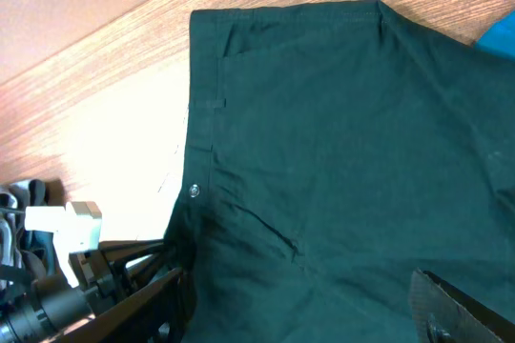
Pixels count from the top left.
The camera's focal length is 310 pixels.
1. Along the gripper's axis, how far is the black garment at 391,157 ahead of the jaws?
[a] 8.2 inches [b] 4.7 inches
a
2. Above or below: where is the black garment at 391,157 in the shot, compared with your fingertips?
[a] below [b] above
b
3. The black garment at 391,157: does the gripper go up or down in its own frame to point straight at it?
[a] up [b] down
b
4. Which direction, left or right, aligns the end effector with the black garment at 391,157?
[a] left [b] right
b
